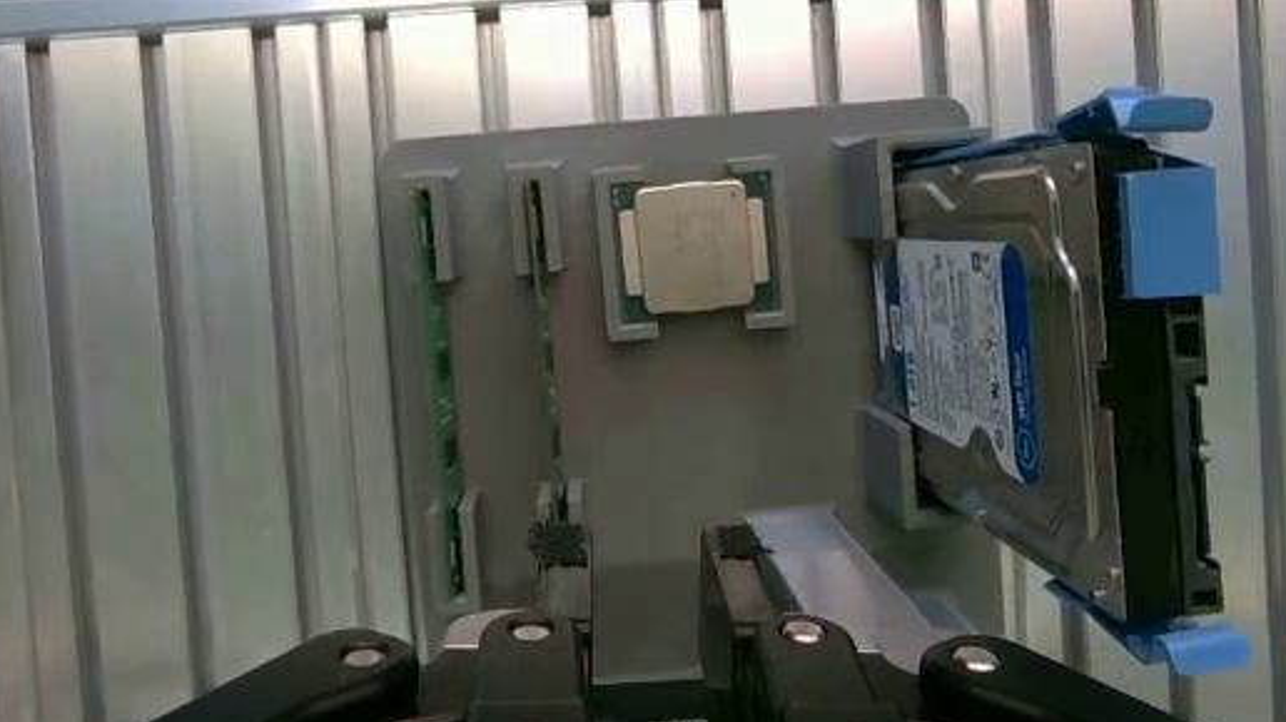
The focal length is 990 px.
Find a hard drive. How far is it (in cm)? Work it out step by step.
Pixel: (1043, 347)
Endpoints: (1031, 147), (1056, 575)
Apparent size = sqrt((1056 - 1031)**2 + (575 - 147)**2) = 429 px
True size ~ 9.9 cm
Distance = focal length * true size / apparent size = 990 * 9.9 / 429 = 22.8 cm
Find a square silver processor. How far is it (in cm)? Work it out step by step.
Pixel: (694, 225)
Endpoints: (692, 184), (698, 310)
Apparent size = sqrt((698 - 692)**2 + (310 - 184)**2) = 126 px
True size ~ 4.3 cm
Distance = focal length * true size / apparent size = 990 * 4.3 / 126 = 33.8 cm
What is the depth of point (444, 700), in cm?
9.8
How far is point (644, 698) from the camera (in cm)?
31.5
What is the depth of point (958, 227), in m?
0.266
